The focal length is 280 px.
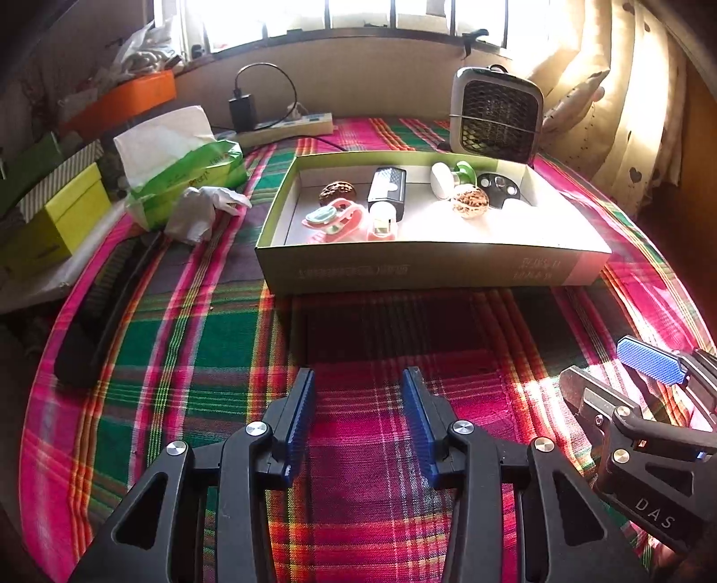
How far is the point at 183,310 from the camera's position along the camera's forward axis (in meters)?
0.159

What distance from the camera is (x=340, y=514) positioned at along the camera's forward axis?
8.8 centimetres

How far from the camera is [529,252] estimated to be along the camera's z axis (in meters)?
0.135

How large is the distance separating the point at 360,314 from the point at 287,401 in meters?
0.071

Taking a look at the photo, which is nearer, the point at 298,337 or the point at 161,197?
the point at 298,337

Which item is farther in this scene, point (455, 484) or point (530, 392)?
point (530, 392)

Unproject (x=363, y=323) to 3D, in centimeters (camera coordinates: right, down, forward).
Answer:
(0.3, 1.0, 14.9)

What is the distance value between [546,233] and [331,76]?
53.1 cm

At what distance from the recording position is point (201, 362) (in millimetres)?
135

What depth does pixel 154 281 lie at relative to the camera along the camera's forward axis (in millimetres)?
179

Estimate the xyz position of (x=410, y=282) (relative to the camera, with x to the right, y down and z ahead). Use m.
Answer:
(0.030, -0.013, 0.155)

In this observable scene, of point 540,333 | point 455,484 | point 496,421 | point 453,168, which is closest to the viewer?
point 455,484

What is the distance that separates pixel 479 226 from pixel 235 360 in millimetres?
200

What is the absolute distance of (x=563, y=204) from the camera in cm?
18.0

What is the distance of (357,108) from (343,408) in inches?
23.96

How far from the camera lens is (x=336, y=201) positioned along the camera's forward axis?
0.187 m

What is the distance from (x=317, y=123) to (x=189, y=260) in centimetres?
31.9

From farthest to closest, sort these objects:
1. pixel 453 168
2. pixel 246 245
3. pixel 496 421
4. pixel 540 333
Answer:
pixel 453 168 → pixel 246 245 → pixel 540 333 → pixel 496 421

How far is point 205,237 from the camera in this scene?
0.203 m

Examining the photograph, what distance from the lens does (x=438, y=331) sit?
0.144m

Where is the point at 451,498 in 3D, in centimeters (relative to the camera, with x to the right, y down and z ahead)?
(3.9, 8.0, 8.9)

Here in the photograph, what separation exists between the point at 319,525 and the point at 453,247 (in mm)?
144
